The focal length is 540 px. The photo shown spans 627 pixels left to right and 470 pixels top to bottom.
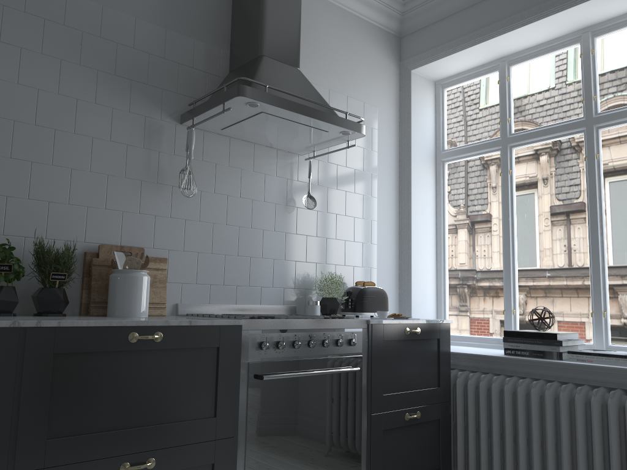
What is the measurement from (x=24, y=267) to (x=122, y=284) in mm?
390

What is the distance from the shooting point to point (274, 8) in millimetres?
2955

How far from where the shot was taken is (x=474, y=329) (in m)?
3.85

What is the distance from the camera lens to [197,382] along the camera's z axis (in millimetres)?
2154

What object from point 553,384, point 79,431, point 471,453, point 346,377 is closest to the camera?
point 79,431

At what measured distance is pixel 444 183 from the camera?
163 inches

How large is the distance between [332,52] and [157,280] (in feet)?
6.56

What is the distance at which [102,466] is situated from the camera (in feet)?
6.17

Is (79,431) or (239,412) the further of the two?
(239,412)

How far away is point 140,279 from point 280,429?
0.90 meters

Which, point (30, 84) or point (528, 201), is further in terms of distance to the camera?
point (528, 201)

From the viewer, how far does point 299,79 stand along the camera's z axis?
297cm

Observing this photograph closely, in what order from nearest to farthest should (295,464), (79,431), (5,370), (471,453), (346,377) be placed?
(5,370) < (79,431) < (295,464) < (346,377) < (471,453)

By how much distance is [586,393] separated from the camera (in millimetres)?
2720

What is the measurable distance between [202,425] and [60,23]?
6.29 ft

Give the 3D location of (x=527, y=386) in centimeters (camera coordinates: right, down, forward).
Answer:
(116, 82, 295)

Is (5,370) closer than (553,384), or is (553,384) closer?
(5,370)

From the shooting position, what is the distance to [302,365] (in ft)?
8.21

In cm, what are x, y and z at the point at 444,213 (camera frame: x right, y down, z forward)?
(99, -16, 412)

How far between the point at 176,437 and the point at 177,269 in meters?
0.96

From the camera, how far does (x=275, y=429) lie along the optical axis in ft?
7.78

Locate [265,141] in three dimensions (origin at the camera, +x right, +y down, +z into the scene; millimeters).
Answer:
(-277, -539, 3133)

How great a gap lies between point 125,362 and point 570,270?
8.83 ft
